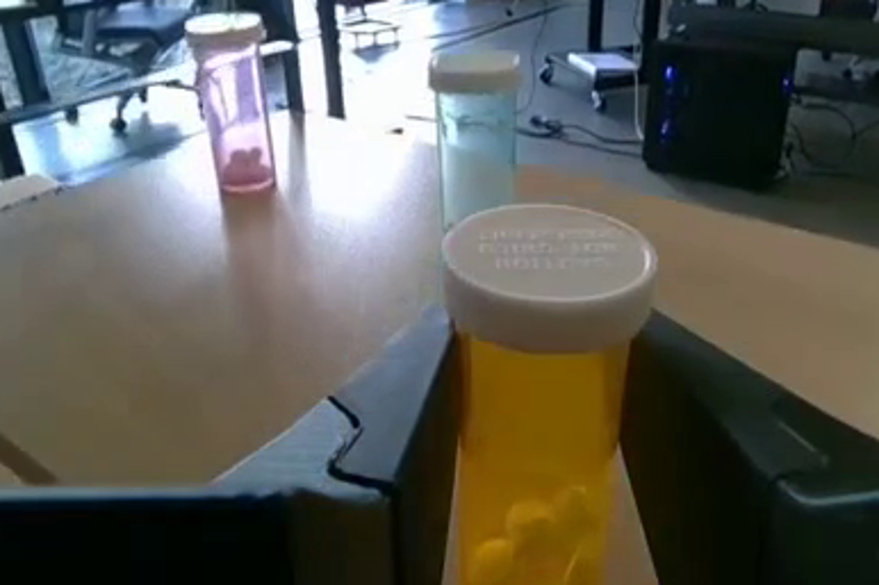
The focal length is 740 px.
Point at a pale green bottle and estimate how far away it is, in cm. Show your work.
Position in the image: (474, 133)
Opposite edges: (438, 139), (515, 139)
Size in pixels = 515 - 438 = 77 px
True size ≈ 2.2 cm
Distance = focal length · true size / size in pixels = 740 · 2.2 / 77 = 21.1 cm
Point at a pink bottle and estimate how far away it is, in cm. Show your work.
Position in the image: (235, 103)
Opposite edges: (200, 105), (266, 100)
Size in pixels = √((266 - 200)² + (105 - 100)²) = 66 px
True size ≈ 2.4 cm
Distance = focal length · true size / size in pixels = 740 · 2.4 / 66 = 26.9 cm
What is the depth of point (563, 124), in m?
3.22
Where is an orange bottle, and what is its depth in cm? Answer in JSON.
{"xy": [543, 410], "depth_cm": 8.6}
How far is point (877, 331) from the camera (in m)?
0.19
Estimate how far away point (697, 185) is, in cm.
265.5
